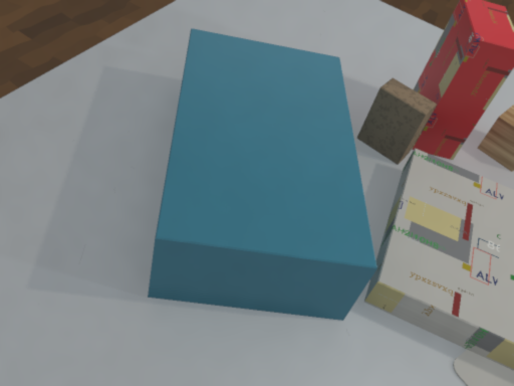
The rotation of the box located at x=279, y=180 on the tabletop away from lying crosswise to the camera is 90 degrees.
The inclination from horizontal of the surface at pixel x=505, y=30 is 0 degrees.
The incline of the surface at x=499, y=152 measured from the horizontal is 90 degrees.
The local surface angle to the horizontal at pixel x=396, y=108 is 90 degrees.
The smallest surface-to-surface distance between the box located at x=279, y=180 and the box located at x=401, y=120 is 3.2 cm.
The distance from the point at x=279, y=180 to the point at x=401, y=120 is 15.6 cm.
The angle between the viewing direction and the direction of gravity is 44 degrees.
